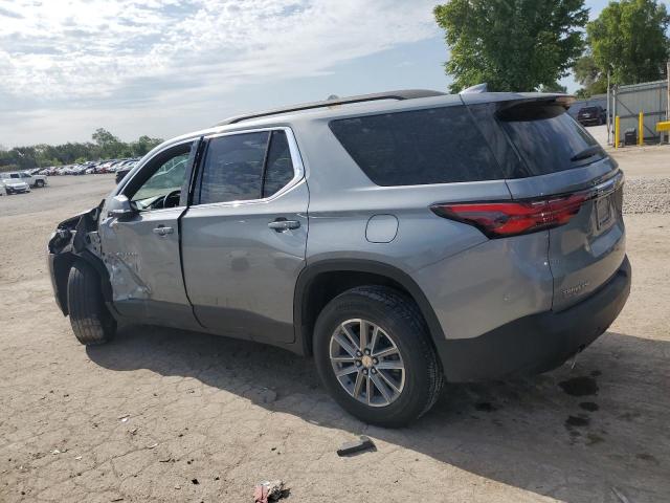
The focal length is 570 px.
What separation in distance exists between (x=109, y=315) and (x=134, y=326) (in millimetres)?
662

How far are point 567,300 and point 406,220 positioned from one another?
907 mm

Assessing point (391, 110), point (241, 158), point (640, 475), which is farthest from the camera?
point (241, 158)

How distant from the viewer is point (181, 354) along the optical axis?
16.3ft

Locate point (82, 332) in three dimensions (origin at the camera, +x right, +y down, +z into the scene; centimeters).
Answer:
(-233, 75, 524)

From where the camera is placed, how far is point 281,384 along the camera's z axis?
165 inches

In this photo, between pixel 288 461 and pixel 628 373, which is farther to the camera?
pixel 628 373

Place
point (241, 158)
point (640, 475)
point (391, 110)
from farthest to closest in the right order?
1. point (241, 158)
2. point (391, 110)
3. point (640, 475)

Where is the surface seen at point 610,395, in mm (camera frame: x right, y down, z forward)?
(1690, 882, 3486)

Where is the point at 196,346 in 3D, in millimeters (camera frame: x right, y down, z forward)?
(-1247, 851, 5113)

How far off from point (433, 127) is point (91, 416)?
3.01 m

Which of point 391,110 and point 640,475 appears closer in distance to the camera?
point 640,475

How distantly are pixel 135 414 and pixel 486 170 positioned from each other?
9.28ft

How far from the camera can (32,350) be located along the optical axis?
543cm

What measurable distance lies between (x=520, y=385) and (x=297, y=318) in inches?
60.6

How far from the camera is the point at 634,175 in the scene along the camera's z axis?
40.8 feet

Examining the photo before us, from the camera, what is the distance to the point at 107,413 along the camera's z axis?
157 inches

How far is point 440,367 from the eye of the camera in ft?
10.3

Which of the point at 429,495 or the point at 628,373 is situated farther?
the point at 628,373

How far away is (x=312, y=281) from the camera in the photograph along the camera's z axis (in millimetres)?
3430

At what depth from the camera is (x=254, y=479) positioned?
120 inches

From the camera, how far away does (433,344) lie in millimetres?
3098

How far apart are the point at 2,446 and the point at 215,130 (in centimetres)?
254
